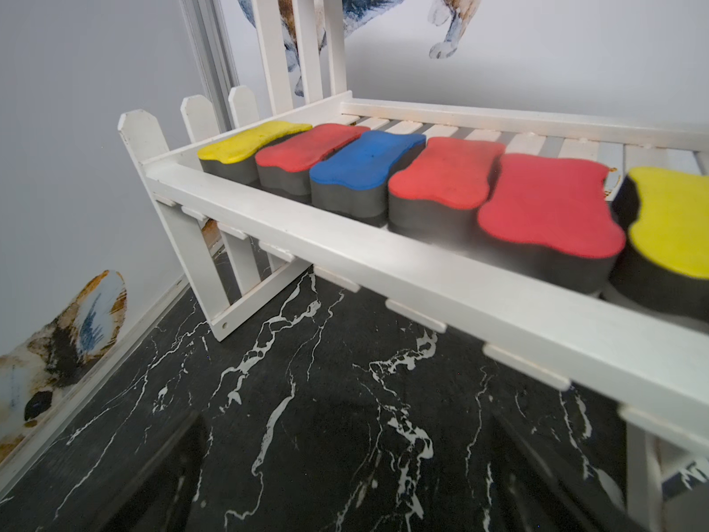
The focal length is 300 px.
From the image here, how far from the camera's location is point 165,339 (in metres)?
0.26

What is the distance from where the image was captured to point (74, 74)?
0.24m

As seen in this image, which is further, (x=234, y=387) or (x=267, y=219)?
(x=234, y=387)

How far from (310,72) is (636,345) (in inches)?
10.75

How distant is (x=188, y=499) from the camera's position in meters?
0.09

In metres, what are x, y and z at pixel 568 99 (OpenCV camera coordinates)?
(0.260, -0.190, 0.366)

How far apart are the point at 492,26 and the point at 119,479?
1.510 ft

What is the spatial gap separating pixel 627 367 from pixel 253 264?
0.824 feet

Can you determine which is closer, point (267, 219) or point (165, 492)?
point (165, 492)

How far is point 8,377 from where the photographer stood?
0.23m

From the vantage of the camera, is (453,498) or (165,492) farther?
(453,498)

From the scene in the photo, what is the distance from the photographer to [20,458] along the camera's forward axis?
8.43 inches

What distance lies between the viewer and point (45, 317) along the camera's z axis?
0.25 meters

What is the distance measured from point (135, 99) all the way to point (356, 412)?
1.186 ft

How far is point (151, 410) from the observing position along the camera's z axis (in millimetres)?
212

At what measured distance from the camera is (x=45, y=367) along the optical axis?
254mm

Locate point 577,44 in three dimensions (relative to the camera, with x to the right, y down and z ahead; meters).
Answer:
(0.250, -0.232, 0.335)
